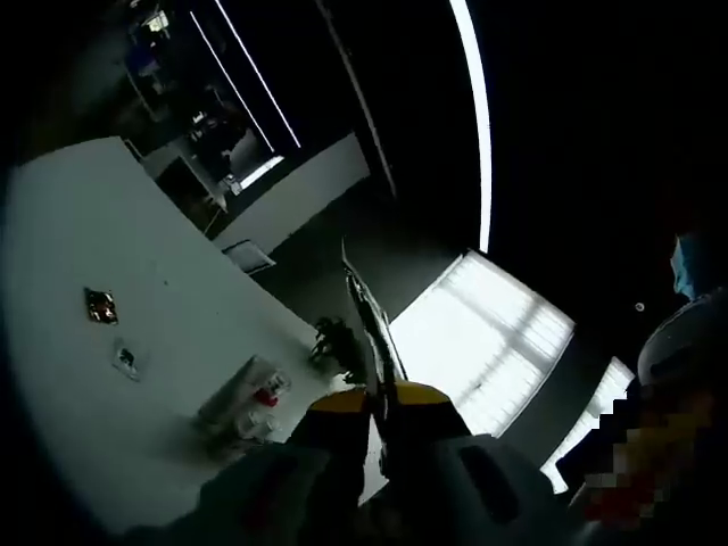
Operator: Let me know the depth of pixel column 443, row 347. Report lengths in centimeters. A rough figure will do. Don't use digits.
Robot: Two hundred forty-four centimetres
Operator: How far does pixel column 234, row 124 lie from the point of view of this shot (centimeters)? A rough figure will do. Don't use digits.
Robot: Three hundred twenty-six centimetres
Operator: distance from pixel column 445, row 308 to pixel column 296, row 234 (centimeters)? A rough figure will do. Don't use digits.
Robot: Two hundred forty-five centimetres
